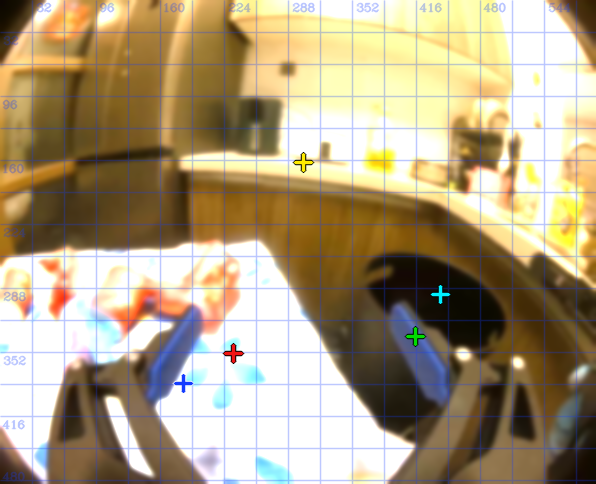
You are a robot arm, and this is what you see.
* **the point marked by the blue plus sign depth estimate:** 17.4 centimeters
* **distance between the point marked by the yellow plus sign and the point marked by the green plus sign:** 83.7 centimeters
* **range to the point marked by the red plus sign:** 23.2 centimeters
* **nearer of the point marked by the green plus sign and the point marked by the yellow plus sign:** The point marked by the green plus sign
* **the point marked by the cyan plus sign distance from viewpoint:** 34.5 centimeters
